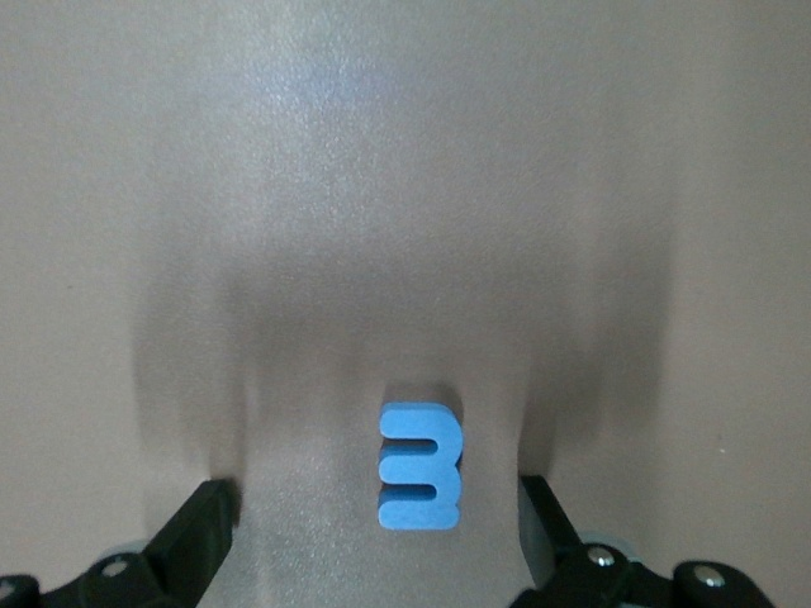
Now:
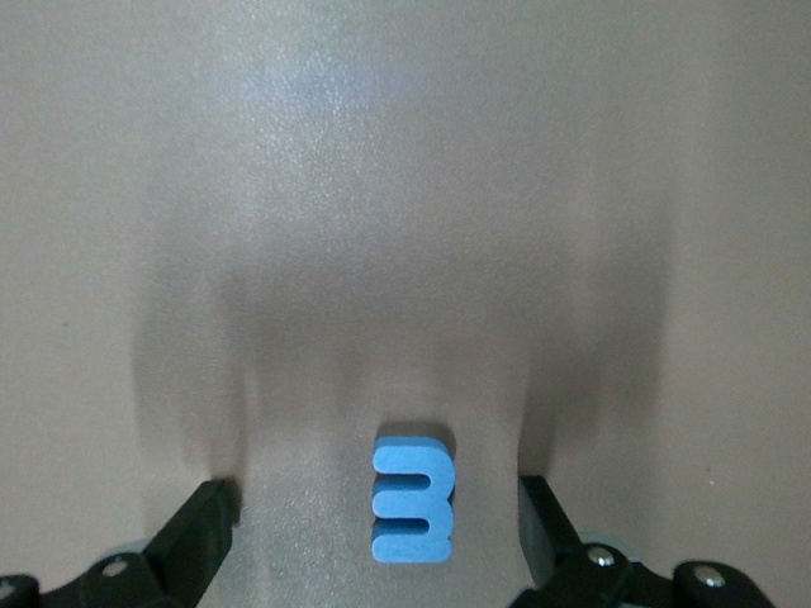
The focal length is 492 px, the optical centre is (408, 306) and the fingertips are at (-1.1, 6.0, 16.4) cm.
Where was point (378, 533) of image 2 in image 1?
[384, 500]
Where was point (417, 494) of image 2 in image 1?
[424, 459]
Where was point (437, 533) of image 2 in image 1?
[445, 500]
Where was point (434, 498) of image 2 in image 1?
[441, 463]
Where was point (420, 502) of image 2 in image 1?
[427, 467]
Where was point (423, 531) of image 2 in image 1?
[431, 497]
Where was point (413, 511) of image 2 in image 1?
[420, 476]
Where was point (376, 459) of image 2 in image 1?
[383, 423]
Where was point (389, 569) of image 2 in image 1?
[396, 537]
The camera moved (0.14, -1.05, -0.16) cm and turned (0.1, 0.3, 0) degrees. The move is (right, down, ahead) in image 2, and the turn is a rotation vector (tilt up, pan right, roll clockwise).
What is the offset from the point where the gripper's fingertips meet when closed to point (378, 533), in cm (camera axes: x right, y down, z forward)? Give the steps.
Match in image 1: (384, 500)
Lens distortion: small
With the camera's turn undone = (384, 500) rotated by (-0.1, -0.3, 0) degrees = (381, 501)
Parallax in y = 501 - 533 = -32 px
Pixels from centre = 501 - 306 = 195 px
Depth = (focal length * move down - pixels from centre * move ahead) / parallax = (492 * (-1.05) - 195 * (-0.16)) / (-32) = (-516.6 - (-31.2)) / (-32) = -485.4 / (-32) = 15.2 cm
Right of the camera = (x - centre x) * depth / focal length = (378 - 408) * 15.2 / 492 = -0.9 cm
Down from the camera = (y - centre y) * depth / focal length = (533 - 306) * 15.2 / 492 = 7.0 cm
From the fingertips = (right, down, depth) - fingertips = (-0.9, 7.0, 15.2) - (-1.1, 6.0, 16.4) = (0.2, 1.0, -1.2) cm
Between the fingers? yes
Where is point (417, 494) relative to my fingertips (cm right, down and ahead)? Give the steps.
Match in image 1: (424, 459)
Lens distortion: small
With the camera's turn undone = (424, 459) rotated by (-0.1, -0.3, 0) degrees = (421, 460)
Parallax in y = 460 - 494 = -34 px
Pixels from centre = 460 - 306 = 154 px
Depth = (focal length * move down - pixels from centre * move ahead) / parallax = (492 * (-1.05) - 154 * (-0.16)) / (-34) = (-516.6 - (-24.64)) / (-34) = -491.96 / (-34) = 14.5 cm
Right of the camera = (x - centre x) * depth / focal length = (417 - 408) * 14.5 / 492 = 0.3 cm
Down from the camera = (y - centre y) * depth / focal length = (494 - 306) * 14.5 / 492 = 5.5 cm
From the fingertips = (right, down, depth) - fingertips = (0.3, 5.5, 14.5) - (-1.1, 6.0, 16.4) = (1.4, -0.5, -1.9) cm
Between the fingers? yes
